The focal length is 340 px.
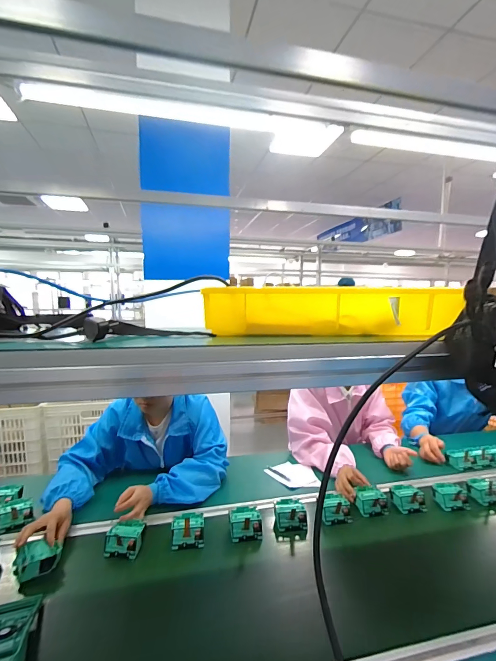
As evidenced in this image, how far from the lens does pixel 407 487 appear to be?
0.906 metres

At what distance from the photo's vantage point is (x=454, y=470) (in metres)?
1.062

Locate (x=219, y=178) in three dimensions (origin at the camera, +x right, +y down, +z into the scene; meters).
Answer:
(-0.137, -0.715, 1.657)

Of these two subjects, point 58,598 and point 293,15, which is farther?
point 293,15

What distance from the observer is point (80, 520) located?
838mm

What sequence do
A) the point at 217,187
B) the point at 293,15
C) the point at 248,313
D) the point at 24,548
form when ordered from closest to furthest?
the point at 248,313 → the point at 24,548 → the point at 217,187 → the point at 293,15

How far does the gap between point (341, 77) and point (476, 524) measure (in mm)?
2365

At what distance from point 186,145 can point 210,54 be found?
2.702 feet

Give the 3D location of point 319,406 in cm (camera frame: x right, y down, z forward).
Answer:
(26.5, 28.7, 123.6)

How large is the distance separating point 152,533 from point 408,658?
54.3 centimetres

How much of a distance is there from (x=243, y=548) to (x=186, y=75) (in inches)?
91.01

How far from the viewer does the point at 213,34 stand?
1.919m

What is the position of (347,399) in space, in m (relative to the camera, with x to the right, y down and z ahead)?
(0.372, 0.265, 1.258)

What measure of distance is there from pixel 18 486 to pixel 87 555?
0.381 meters

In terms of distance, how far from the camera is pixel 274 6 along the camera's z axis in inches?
74.02

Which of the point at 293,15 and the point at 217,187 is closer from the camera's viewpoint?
the point at 217,187

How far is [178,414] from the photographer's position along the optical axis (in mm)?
1046

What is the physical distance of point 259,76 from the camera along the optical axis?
2168 mm

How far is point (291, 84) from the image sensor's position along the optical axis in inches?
85.77

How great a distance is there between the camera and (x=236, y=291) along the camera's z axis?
53.1 cm

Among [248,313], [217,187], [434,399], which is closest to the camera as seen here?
[248,313]

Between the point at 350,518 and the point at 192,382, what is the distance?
0.592 meters

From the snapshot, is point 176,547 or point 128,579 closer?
point 128,579
